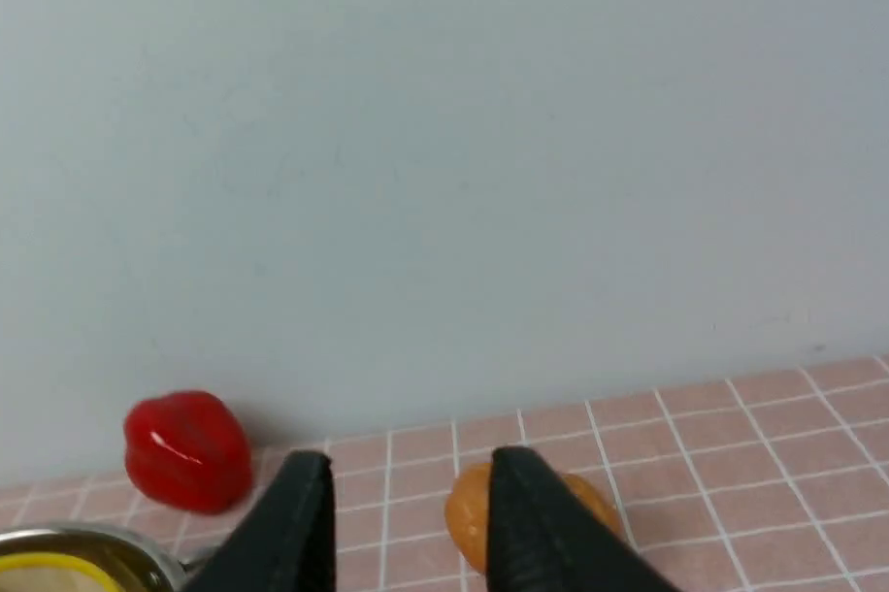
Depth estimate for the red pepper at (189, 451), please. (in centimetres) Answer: about 55.0 cm
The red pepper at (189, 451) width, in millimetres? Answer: about 79 mm
